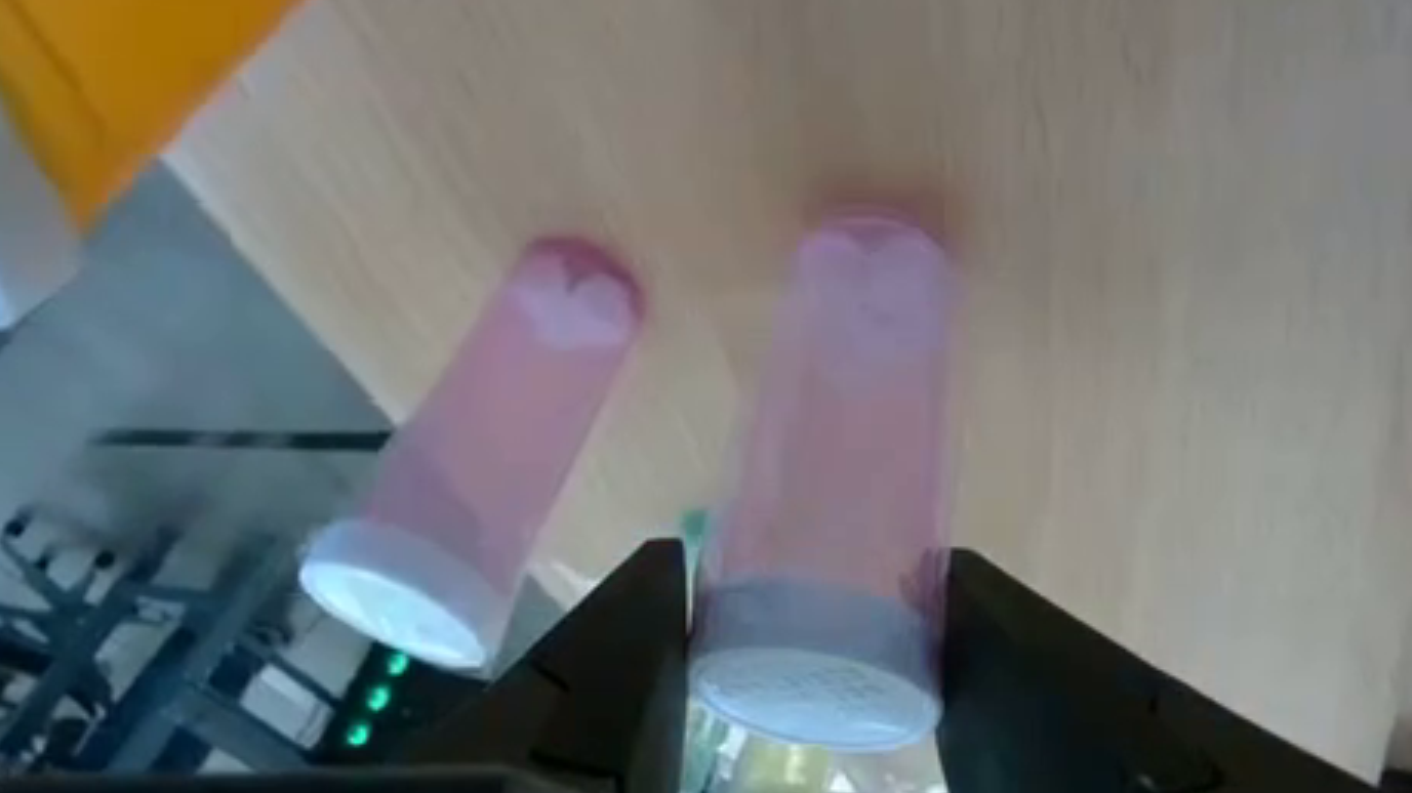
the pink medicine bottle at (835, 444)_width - 0.02 m
